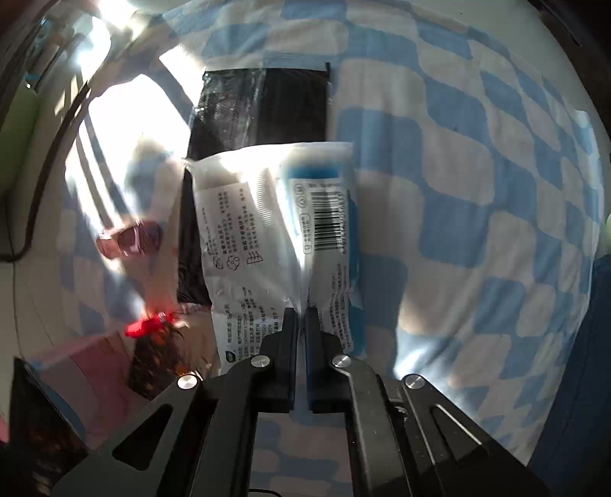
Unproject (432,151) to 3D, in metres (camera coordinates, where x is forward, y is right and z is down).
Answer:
(0.124, 0.083, -0.066)

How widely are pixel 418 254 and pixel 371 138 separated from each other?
0.246ft

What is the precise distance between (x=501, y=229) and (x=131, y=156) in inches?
10.88

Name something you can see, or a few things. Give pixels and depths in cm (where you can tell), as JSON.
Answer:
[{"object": "dark blue trouser leg", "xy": [581, 363]}, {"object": "barcode", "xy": [328, 220], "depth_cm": 11.4}]

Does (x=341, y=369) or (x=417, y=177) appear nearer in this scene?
(x=341, y=369)

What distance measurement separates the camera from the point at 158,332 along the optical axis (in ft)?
0.444

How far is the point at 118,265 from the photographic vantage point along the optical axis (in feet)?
0.433

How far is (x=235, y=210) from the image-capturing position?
0.119 meters

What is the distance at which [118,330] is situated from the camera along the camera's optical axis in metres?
0.135

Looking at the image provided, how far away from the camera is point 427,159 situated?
4.90 inches

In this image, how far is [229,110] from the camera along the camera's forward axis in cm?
12.5

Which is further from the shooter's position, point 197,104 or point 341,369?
point 197,104

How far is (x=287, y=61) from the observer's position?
121 millimetres

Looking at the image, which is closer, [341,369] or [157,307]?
[341,369]

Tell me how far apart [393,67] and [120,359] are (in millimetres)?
307

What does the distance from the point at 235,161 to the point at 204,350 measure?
0.118 meters

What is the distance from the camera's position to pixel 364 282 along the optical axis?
13.7 centimetres

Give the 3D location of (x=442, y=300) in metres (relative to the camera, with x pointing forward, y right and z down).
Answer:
(0.132, 0.092, 0.030)
